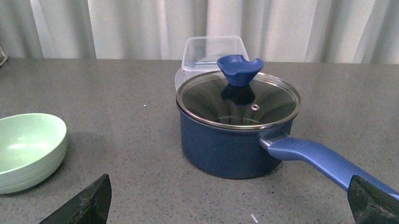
The lateral offset of the green bowl seen at (14, 150) from the gripper fingertips is 27.4 cm left.
The fingertips would draw level with the green bowl seen at (14, 150) after a forward move of 25.1 cm.
